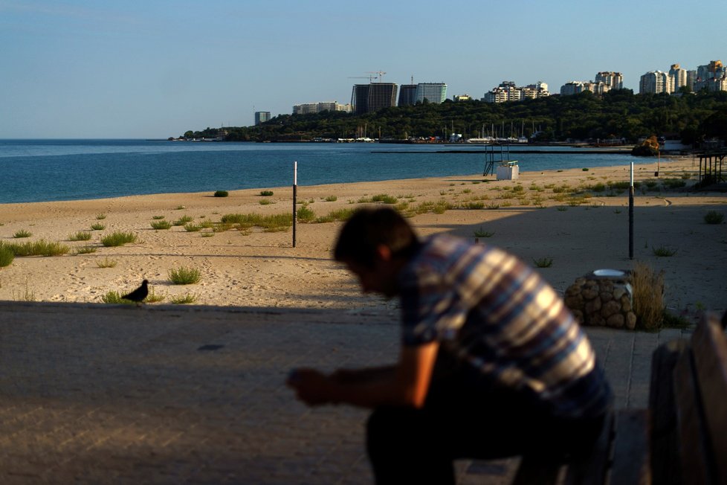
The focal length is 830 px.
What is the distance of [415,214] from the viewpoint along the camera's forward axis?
23.9 m

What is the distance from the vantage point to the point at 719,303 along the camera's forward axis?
9.30 meters

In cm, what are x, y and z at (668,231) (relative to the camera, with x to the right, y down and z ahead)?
(636, -22, 1728)

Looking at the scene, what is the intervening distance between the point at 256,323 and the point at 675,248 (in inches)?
371

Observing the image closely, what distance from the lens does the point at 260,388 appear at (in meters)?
5.67

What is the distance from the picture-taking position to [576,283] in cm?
784

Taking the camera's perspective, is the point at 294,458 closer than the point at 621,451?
No

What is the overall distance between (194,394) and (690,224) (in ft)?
51.5

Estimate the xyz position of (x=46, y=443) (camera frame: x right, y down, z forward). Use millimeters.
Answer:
(-1831, 1161, 4785)

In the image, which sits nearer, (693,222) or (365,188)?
(693,222)

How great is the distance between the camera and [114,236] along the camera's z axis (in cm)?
1747

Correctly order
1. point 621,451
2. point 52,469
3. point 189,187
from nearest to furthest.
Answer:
point 621,451 < point 52,469 < point 189,187

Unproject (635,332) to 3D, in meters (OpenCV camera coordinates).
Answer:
(2.40, 0.79, 7.29)

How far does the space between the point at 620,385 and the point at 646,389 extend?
0.17 m

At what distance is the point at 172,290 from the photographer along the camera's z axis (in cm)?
1146

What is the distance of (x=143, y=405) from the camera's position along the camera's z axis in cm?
540

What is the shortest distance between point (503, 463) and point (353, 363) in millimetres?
1960

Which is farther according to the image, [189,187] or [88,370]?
[189,187]

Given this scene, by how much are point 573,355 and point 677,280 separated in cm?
889

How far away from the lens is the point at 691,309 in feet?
29.1

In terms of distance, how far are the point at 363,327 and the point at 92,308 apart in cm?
309

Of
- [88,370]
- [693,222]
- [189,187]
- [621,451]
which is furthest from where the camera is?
[189,187]

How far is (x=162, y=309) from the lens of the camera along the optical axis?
838cm
